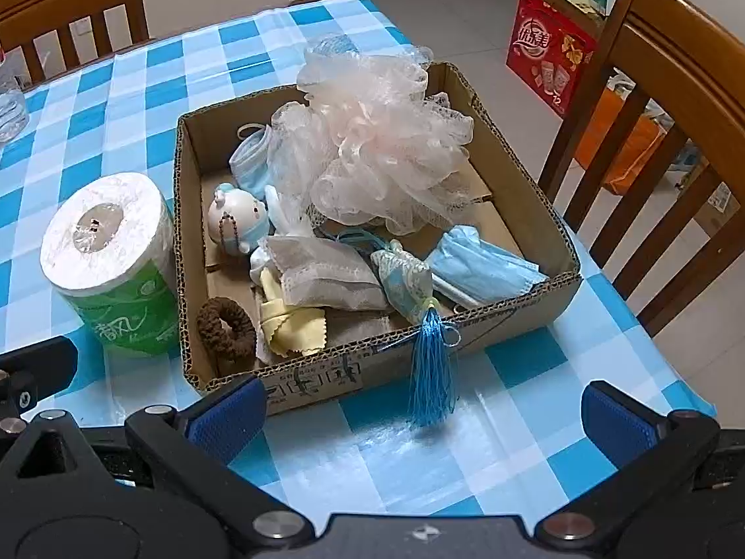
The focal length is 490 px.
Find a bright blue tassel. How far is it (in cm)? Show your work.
Location: (433, 370)
Edge pixels: (412, 369), (453, 371)
Size in pixels = sqrt((453 - 412)^2 + (371 - 369)^2) = 41 px
True size ≈ 2.5 cm
Distance from the camera = focal length * true size / size in pixels = 490 * 2.5 / 41 = 29.9 cm
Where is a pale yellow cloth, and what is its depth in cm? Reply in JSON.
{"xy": [294, 331], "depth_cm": 29.7}
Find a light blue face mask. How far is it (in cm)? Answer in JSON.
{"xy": [481, 270], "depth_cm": 33.4}
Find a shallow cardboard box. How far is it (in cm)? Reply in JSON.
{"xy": [376, 377], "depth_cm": 31.1}
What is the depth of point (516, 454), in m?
0.31
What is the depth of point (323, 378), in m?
0.28
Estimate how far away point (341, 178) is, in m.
0.32
